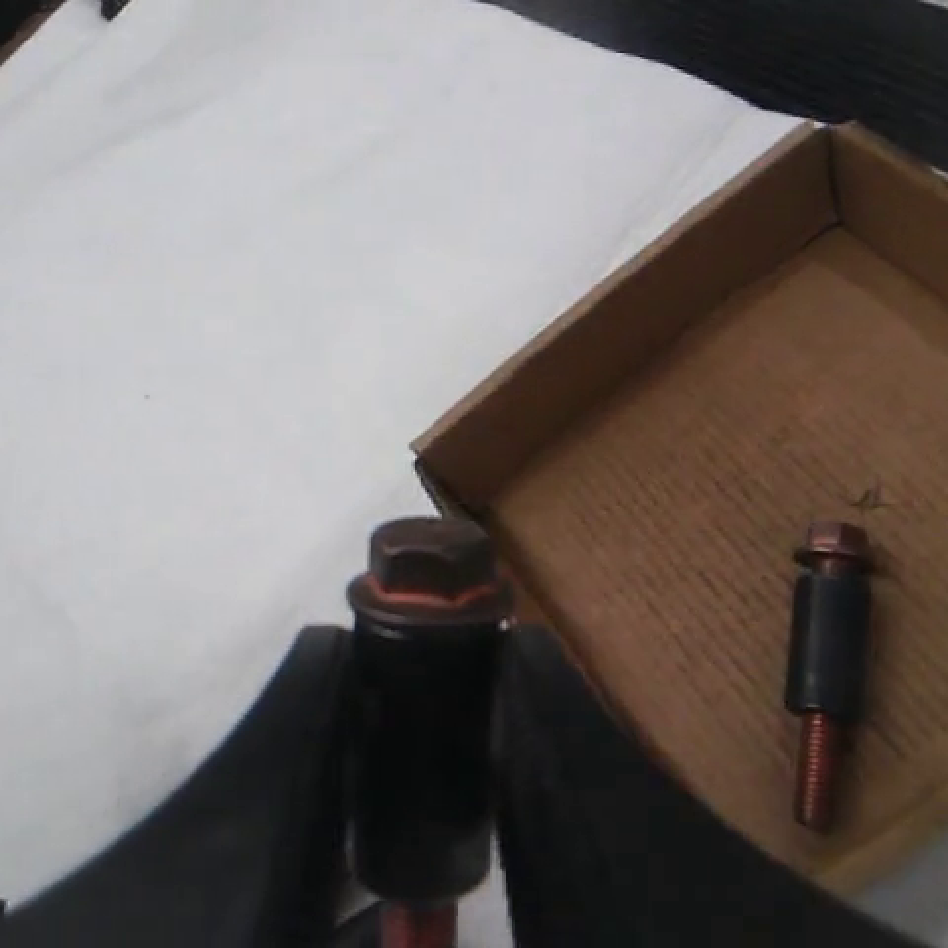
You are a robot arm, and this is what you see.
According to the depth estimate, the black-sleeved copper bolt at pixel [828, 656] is nine inches from the camera.
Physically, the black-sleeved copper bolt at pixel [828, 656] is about three inches in length.
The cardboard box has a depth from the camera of eleven inches.
